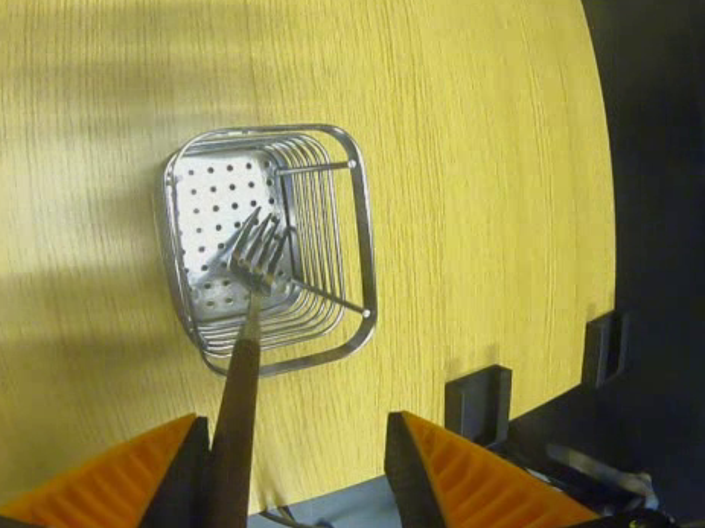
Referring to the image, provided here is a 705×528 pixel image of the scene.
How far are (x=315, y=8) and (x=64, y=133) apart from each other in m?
0.181

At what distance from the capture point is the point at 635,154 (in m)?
0.739

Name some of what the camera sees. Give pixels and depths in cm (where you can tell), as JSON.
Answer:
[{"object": "fork", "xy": [239, 379]}, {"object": "wooden table", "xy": [118, 14], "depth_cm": 22.7}, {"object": "wire cutlery holder", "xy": [213, 197]}]

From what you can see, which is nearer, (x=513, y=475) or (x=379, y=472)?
(x=513, y=475)

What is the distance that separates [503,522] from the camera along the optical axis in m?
0.089

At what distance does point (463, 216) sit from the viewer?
36.1 centimetres

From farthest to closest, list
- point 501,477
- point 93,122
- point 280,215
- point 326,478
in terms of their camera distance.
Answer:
point 326,478, point 280,215, point 93,122, point 501,477

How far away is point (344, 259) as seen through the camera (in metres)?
0.304

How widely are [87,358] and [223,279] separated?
0.310 ft

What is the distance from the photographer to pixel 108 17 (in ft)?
0.737

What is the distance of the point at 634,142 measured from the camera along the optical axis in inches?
28.64

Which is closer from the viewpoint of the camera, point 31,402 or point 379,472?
point 31,402

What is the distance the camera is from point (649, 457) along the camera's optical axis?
3.184ft

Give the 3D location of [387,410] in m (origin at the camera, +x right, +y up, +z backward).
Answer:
(0.027, -0.125, -0.356)

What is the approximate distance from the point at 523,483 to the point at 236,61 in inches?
10.81

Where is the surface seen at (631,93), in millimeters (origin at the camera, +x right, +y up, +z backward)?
(461, 306, -678)

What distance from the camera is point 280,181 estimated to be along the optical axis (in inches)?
10.93

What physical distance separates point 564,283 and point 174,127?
0.364 m
